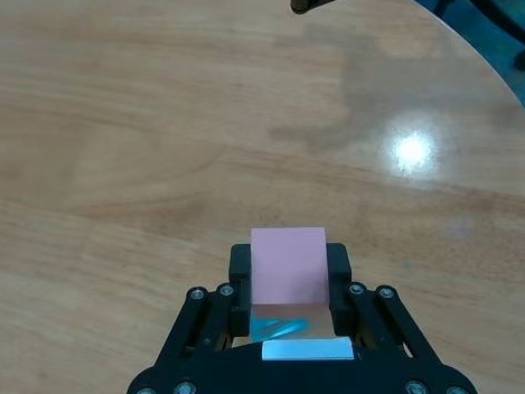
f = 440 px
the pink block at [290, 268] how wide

2.9 cm

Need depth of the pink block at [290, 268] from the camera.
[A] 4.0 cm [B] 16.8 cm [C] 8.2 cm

[B] 16.8 cm

